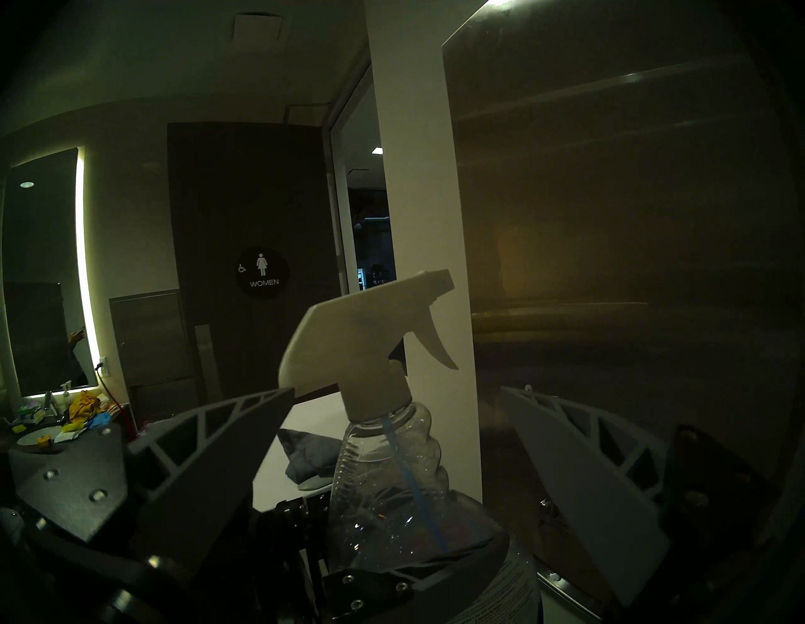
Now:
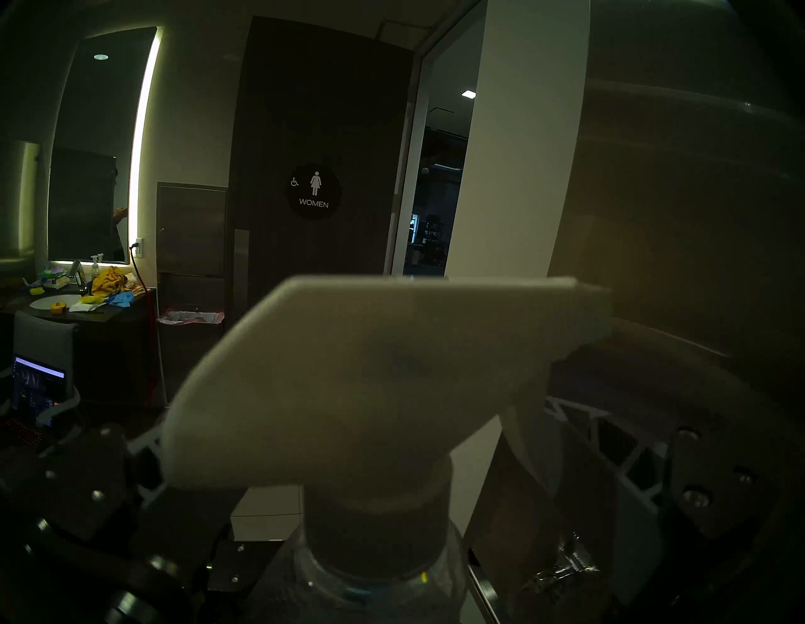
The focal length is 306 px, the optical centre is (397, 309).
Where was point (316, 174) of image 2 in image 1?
[260, 256]
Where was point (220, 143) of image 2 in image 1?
[162, 248]
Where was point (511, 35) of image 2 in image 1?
[398, 110]
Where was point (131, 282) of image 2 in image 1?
[105, 402]
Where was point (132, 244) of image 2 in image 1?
[97, 365]
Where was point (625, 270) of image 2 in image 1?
[513, 263]
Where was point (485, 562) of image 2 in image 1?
[508, 525]
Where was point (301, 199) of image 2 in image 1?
[252, 282]
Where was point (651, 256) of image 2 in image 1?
[524, 249]
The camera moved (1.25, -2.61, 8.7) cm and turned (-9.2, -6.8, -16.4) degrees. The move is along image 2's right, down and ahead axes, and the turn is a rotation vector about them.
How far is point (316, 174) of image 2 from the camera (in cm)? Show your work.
Same point in image 1: (260, 256)
Lens distortion: small
Corrected for the turn = (260, 256) rotated by (9.2, 6.8, 16.4) degrees = (323, 175)
Shift in x = 323 − 316 = 7 px, too small to triangulate
Depth ≈ 160.3 cm
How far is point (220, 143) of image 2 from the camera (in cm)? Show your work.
Same point in image 1: (162, 248)
Lens distortion: too large to triangulate
Depth ≈ 154.3 cm
